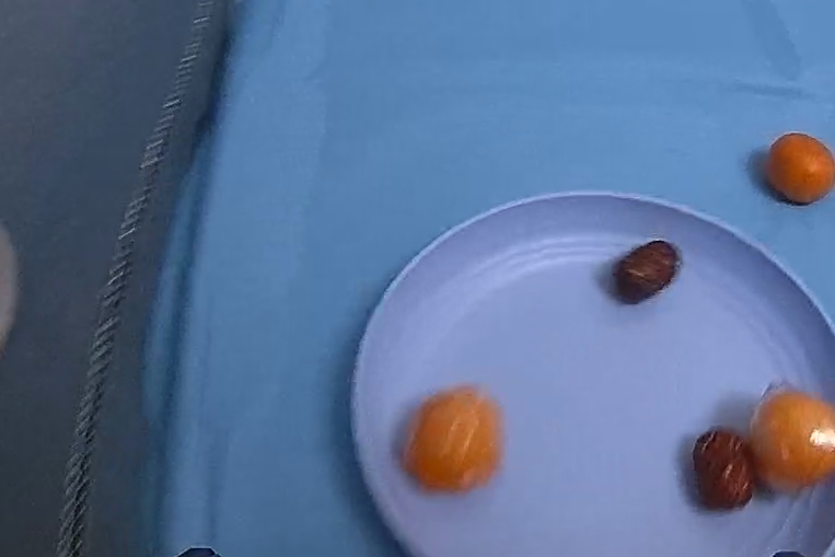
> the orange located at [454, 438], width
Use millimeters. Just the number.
34
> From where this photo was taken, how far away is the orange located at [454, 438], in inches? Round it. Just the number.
11
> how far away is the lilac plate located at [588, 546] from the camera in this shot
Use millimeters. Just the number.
296
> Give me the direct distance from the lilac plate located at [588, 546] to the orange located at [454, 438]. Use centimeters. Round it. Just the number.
6
